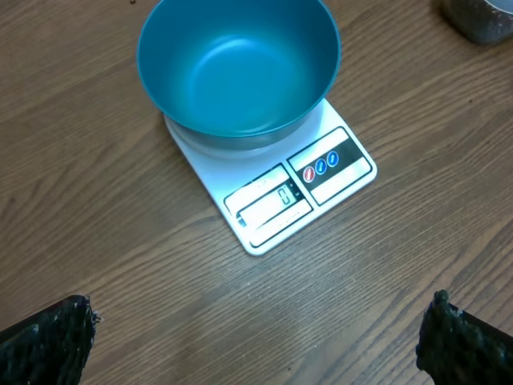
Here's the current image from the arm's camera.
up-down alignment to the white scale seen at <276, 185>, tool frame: down by 6.7 centimeters
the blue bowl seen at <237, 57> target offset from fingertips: left by 2.4 centimeters, up by 4.2 centimeters, forward by 30.3 centimeters
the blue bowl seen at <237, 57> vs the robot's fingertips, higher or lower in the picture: higher
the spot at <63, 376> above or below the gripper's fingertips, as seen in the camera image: below
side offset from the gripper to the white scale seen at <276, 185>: right by 1.4 centimeters
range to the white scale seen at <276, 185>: 33.1 centimeters
